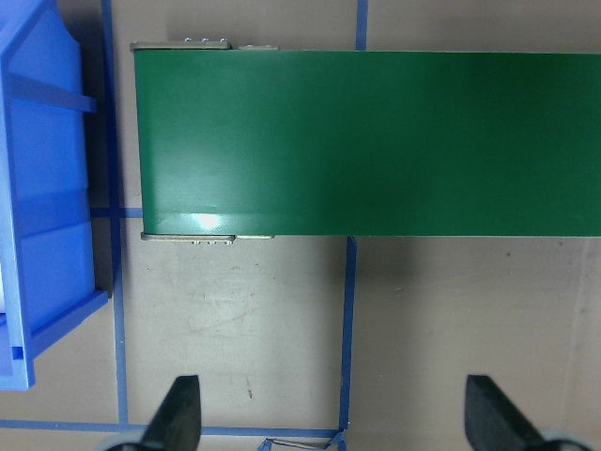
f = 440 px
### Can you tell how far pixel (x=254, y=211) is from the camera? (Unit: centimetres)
about 37 centimeters

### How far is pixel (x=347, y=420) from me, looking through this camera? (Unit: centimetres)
about 47 centimeters

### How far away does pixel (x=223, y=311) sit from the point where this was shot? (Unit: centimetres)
about 45 centimeters

